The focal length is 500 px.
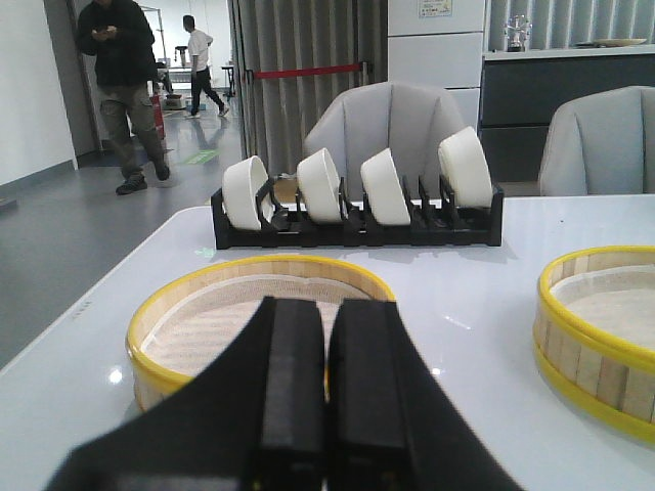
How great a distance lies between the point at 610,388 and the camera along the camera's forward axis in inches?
14.10

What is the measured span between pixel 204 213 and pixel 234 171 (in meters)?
0.211

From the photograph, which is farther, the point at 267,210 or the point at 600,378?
the point at 267,210

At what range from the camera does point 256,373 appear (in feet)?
0.279

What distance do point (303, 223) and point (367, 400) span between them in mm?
660

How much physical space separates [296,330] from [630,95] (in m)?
1.185

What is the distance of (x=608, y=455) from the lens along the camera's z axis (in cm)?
33.8

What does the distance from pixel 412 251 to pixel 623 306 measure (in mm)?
276

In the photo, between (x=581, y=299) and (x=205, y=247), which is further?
(x=205, y=247)

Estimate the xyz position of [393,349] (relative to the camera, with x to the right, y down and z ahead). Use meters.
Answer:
(0.012, 0.024, 0.096)

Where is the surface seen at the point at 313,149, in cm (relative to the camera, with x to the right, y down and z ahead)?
(-4.4, -22.1, 151.3)

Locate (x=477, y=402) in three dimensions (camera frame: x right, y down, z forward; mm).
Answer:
(117, 141, 395)

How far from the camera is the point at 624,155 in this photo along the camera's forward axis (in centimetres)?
103.4

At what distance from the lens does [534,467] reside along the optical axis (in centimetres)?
33.2

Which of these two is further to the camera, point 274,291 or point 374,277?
point 274,291

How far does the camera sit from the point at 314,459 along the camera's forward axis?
0.235ft

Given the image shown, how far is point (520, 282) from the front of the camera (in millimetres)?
589

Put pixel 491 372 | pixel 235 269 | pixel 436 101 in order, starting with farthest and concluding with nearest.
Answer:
1. pixel 436 101
2. pixel 235 269
3. pixel 491 372

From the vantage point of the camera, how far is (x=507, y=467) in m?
0.334

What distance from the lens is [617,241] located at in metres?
0.692

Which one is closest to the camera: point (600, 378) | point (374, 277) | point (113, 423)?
point (600, 378)

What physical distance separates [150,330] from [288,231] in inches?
12.76

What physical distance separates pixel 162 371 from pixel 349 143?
1.299 m
